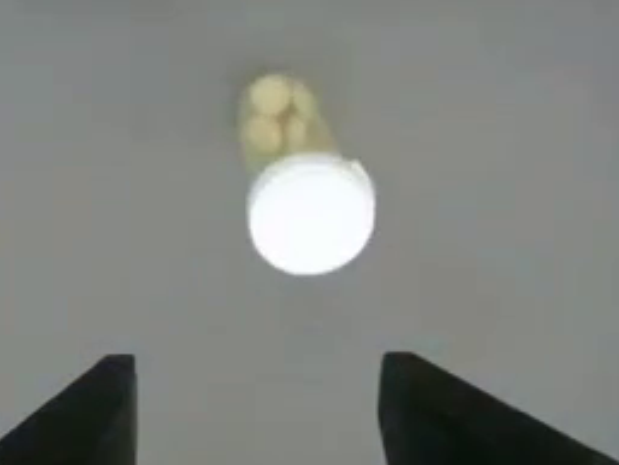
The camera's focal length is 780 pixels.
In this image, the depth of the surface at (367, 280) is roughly 244 millimetres.
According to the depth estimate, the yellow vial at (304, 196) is 160 millimetres from the camera.
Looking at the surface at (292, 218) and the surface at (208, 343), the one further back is the surface at (208, 343).
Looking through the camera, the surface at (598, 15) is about 212 millimetres away.
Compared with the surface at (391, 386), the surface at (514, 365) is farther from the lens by 171 millimetres.
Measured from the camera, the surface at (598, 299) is 261 millimetres away.
